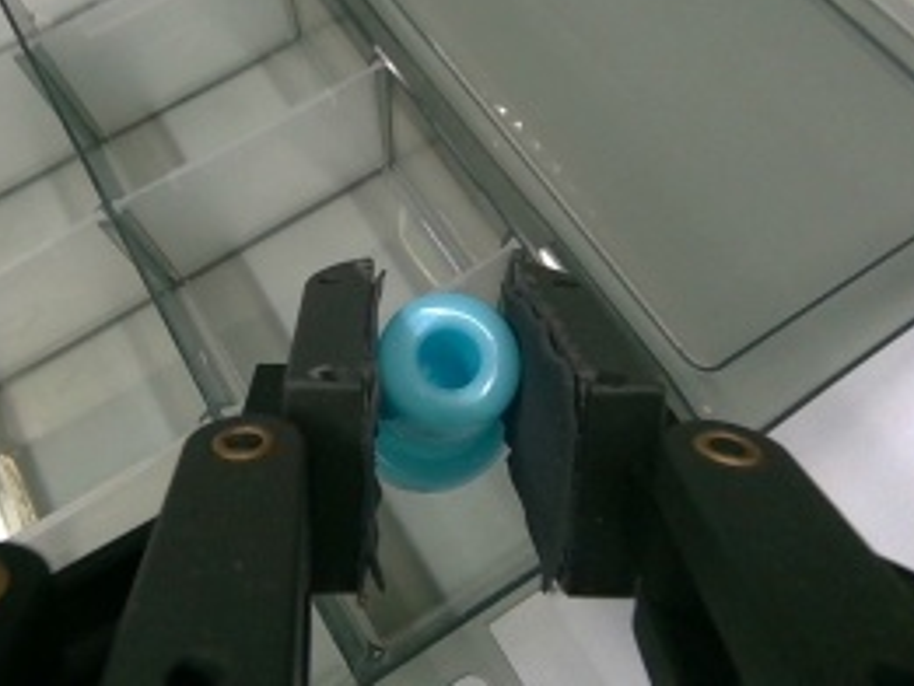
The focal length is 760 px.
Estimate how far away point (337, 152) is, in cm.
17.6
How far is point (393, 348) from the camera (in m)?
0.094
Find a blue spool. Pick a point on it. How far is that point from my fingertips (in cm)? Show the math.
Where the fingertips would meet: at (423, 310), depth: about 11.2 cm
Blue spool: at (449, 348), depth: about 9.6 cm
Ahead = object depth - fingertip depth = 9.6 - 11.2 = -1.6 cm
Right of the fingertips: about 0.2 cm
Down from the fingertips: about 0.4 cm
Distance = sqrt(ahead^2 + right^2 + down^2) = sqrt((-1.6)^2 + 0.2^2 + 0.4^2) = 1.7 cm
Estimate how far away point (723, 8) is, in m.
0.206
